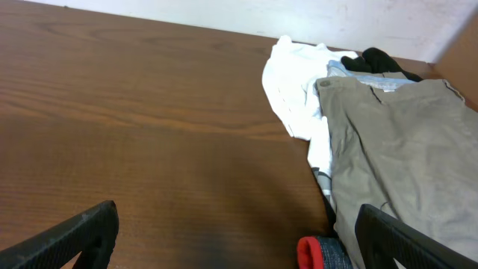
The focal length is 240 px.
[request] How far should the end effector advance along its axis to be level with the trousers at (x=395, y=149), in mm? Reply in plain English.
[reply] Along the tool axis, the trousers at (x=395, y=149) sits beyond the tool tip by 172 mm.
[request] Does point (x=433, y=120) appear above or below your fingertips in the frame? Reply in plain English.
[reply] In the frame, point (x=433, y=120) is above the fingertips.
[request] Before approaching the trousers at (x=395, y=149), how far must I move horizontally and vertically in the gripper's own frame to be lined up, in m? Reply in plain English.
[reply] The sideways and vertical offset from the gripper's axis to the trousers at (x=395, y=149) is 0.180 m right and 0.060 m down.
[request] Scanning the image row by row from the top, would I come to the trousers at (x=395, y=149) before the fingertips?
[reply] Yes.
